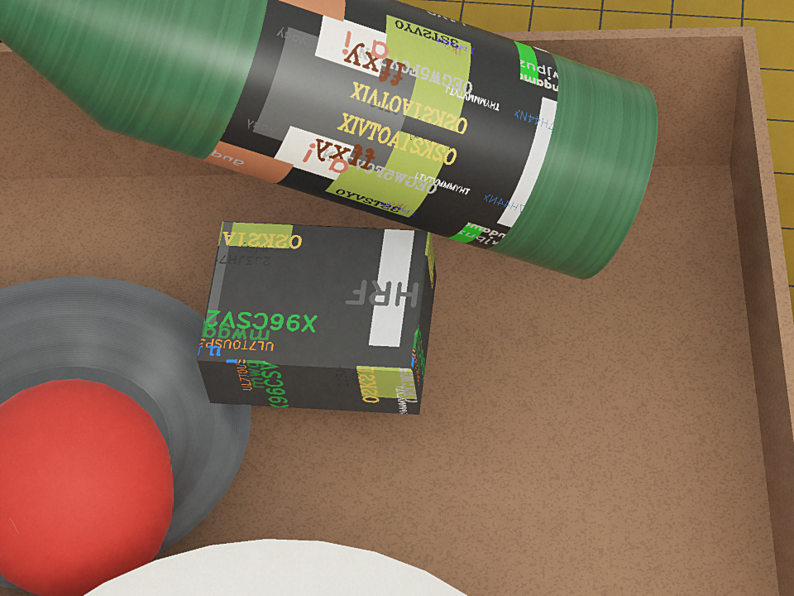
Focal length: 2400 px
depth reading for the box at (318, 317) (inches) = 34.1
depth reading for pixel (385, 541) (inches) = 34.1
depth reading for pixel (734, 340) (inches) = 36.3
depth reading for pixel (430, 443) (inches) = 35.3
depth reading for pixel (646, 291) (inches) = 37.0
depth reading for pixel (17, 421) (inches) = 31.3
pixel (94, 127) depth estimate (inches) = 38.2
